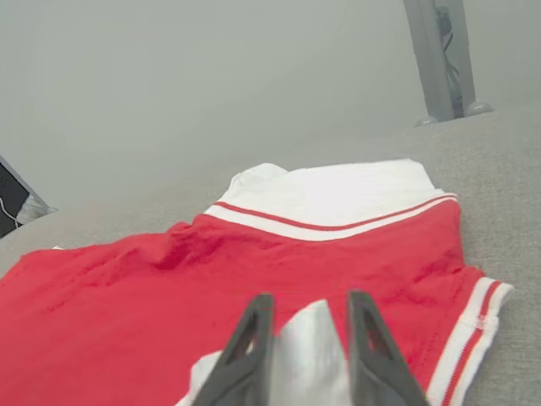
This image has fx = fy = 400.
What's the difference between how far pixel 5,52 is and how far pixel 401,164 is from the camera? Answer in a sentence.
It's 0.597 m deeper.
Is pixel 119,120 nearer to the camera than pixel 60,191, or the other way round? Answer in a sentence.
The nearer one is pixel 119,120.
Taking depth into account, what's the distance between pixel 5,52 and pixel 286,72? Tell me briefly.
Just about 0.559 m.
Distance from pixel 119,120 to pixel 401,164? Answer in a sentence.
I get 0.718 m.
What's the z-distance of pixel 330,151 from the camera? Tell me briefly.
Depth: 0.364 m.
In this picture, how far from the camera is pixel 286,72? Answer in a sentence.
Its depth is about 0.654 m.
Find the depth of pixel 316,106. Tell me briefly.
Close to 0.667 m.
